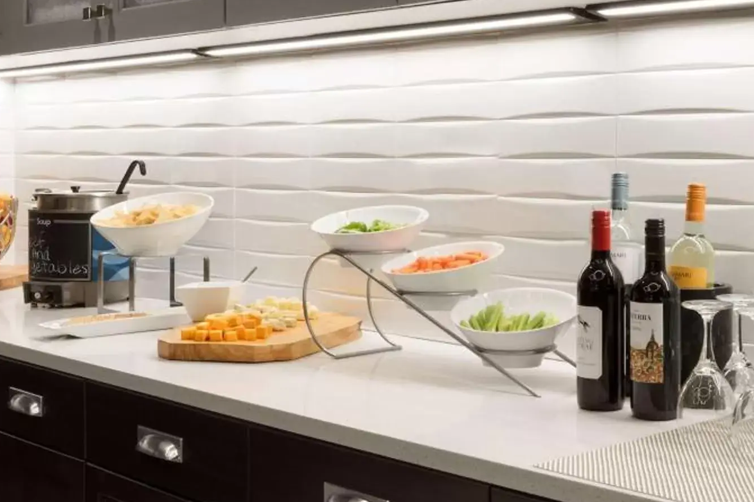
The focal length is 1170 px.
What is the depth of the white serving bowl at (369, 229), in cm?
240.2
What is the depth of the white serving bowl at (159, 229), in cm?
292.0
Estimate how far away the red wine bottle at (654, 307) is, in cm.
178.9
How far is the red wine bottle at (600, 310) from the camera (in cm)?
186.9
